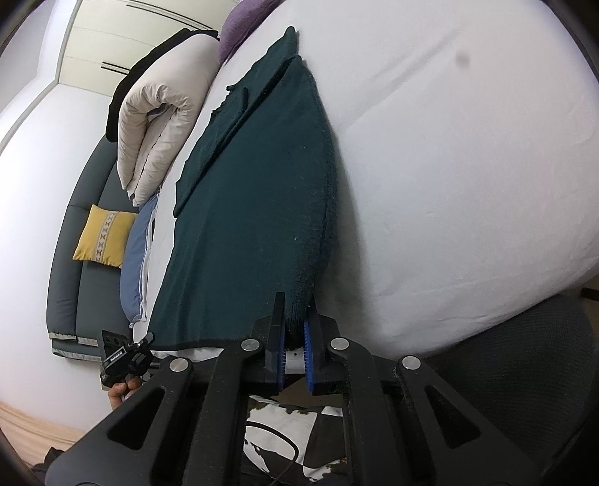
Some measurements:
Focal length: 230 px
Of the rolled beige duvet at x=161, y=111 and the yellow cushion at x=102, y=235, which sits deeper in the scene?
the yellow cushion

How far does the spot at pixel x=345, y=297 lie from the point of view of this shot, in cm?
15.1 centimetres

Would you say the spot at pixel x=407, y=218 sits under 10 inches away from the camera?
yes

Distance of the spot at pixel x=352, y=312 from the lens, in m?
0.144 metres

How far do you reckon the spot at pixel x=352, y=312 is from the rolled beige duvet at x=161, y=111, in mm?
1096 millimetres

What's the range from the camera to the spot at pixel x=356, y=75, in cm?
17.9 centimetres

